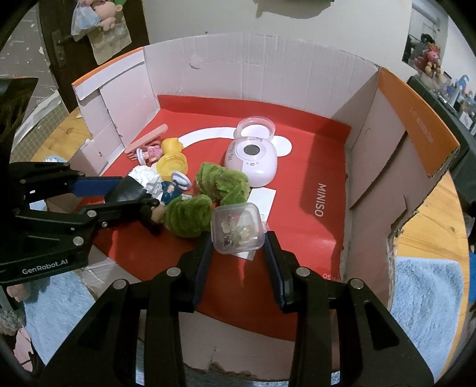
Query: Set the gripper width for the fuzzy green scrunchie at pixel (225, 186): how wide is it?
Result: 2.5 centimetres.
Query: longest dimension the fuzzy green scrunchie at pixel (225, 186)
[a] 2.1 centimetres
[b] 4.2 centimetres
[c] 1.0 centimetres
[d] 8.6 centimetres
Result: b
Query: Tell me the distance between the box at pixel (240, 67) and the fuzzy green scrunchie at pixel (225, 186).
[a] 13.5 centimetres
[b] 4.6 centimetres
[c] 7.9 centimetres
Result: a
